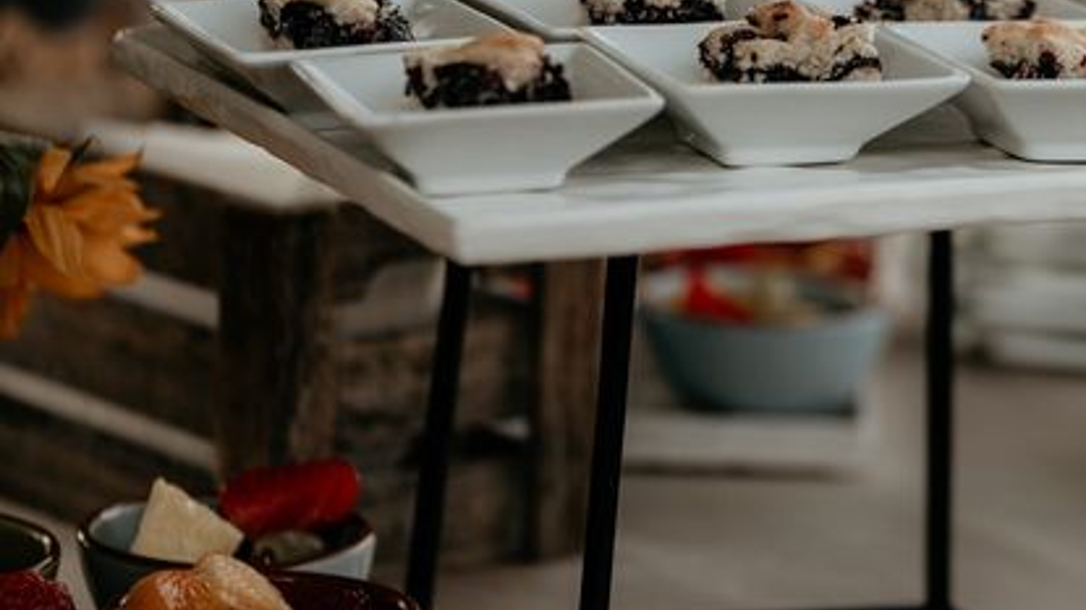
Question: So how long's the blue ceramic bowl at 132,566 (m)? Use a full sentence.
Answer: In the real world, the longest dimension of the blue ceramic bowl at 132,566 is about 0.089 meters.

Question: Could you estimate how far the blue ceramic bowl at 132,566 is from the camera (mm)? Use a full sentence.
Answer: In camera coordinates, the blue ceramic bowl at 132,566 has a depth of 1144 millimeters.

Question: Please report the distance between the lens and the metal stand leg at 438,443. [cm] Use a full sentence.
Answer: From the viewpoint of this photo, the metal stand leg at 438,443 is 128.4 centimeters away.

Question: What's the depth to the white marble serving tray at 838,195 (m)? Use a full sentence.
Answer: From where the picture was taken, the white marble serving tray at 838,195 is about 1.066 meters away.

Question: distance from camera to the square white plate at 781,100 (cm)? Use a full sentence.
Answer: The estimated depth of the square white plate at 781,100 from the camera is 109.3 centimeters.

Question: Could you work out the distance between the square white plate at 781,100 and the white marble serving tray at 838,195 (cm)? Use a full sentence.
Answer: The vector from the square white plate at 781,100 to the white marble serving tray at 838,195 has a length of 4.1 centimeters.

